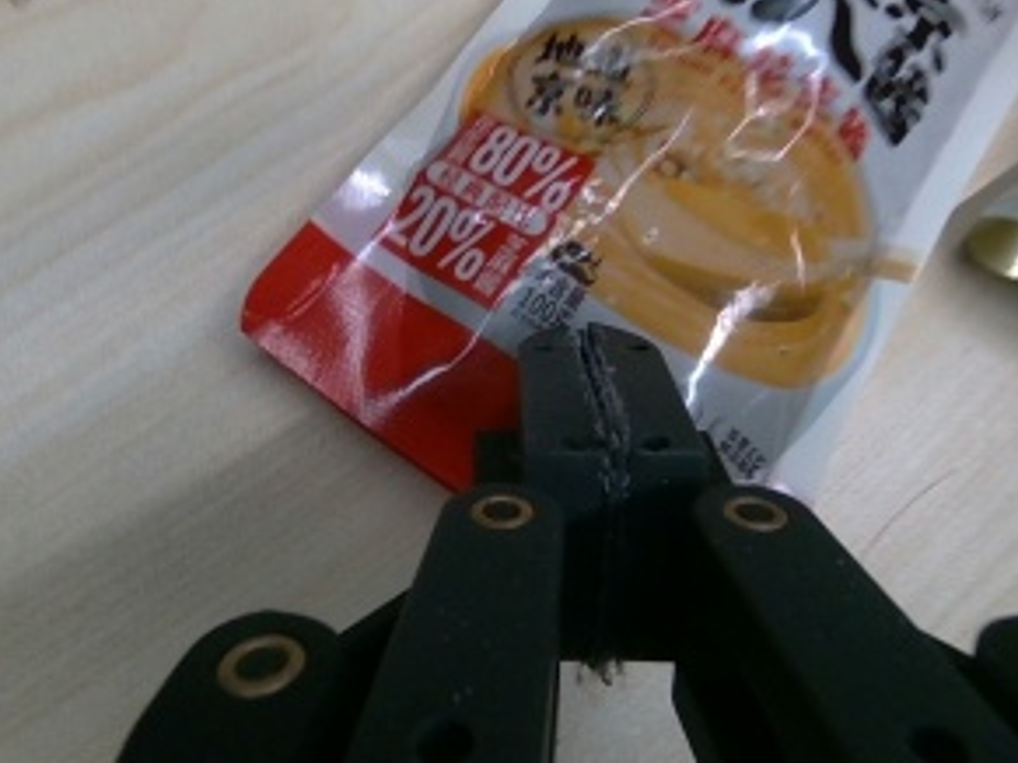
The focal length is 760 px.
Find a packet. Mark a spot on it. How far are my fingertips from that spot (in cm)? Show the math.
Where the fingertips would meet: pixel (583, 386), depth ≈ 11.2 cm
Packet: pixel (676, 162), depth ≈ 12.2 cm
Forward = object depth − fingertip depth = 12.2 − 11.2 = 1.0 cm
Right of the fingertips ≈ 1.6 cm
Down from the fingertips ≈ -3.5 cm
Total distance = √(forward² + right² + down²) = √(1.0² + 1.6² + (-3.5)²) = 4.0 cm
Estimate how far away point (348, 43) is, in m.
0.136
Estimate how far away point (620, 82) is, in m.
0.126
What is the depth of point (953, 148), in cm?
15.2
